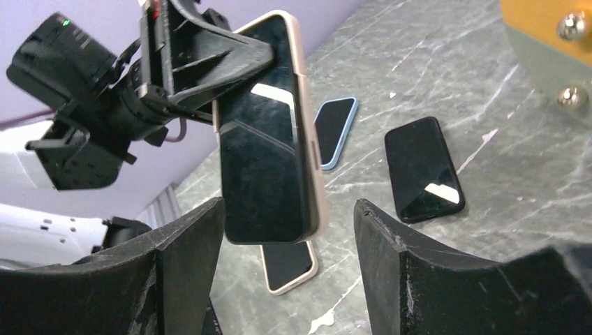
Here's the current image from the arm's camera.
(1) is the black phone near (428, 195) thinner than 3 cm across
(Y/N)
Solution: N
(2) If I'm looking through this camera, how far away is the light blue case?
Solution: 47.3 cm
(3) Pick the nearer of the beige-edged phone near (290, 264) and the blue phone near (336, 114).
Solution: the beige-edged phone
